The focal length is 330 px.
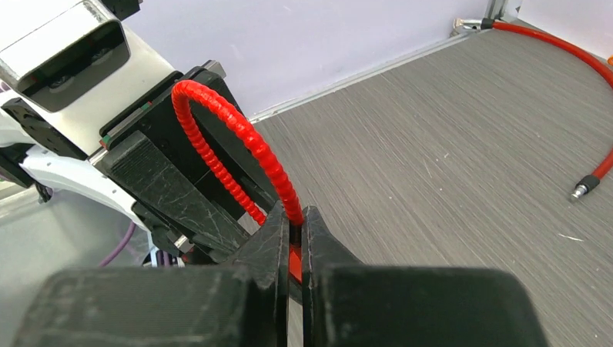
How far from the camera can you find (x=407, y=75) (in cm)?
65.8

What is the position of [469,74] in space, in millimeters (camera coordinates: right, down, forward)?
(310, -189, 632)

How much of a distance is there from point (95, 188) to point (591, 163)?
651mm

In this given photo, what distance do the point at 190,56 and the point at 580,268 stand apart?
25.47 inches

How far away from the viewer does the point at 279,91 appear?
0.716 metres

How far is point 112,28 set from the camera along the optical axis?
0.392 feet

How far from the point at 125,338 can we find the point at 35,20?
4.79 inches

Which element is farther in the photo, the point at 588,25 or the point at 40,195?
the point at 588,25

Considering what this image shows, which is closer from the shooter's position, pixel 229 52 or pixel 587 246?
pixel 587 246

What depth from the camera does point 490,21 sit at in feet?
2.344

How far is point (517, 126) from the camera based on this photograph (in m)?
0.534

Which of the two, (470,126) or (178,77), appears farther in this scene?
(470,126)

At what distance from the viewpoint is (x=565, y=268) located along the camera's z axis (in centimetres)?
38.5

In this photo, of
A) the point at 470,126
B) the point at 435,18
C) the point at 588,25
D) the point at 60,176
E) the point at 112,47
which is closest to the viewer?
the point at 112,47

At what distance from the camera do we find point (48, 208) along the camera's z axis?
1.887 feet

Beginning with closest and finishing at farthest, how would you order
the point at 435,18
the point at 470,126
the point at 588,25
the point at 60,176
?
the point at 60,176, the point at 470,126, the point at 588,25, the point at 435,18

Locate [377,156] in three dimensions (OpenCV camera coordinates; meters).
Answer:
(0.115, -0.027, 0.538)

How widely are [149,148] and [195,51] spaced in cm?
50.3

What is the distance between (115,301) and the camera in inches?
1.27

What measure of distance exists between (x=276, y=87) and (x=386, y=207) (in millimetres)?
371

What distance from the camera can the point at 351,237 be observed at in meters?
0.454

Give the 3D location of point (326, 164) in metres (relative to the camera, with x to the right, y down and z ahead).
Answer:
(0.032, -0.015, 0.545)

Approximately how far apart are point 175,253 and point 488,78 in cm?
60.7
